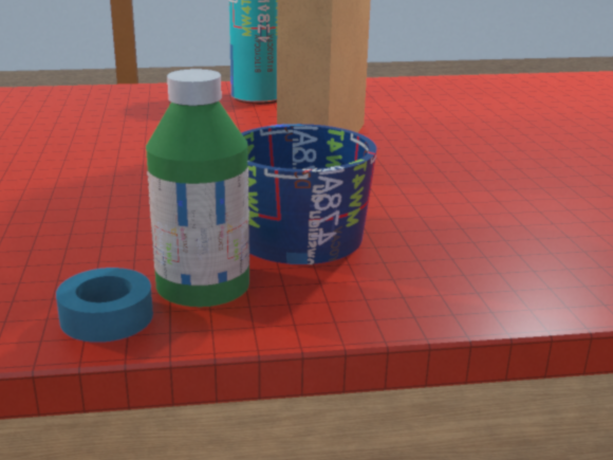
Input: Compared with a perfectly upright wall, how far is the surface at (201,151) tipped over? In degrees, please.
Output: 32
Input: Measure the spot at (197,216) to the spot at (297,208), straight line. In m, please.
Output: 0.08
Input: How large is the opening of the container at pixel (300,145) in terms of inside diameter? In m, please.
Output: 0.09
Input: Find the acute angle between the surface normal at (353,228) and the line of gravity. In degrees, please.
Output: 84
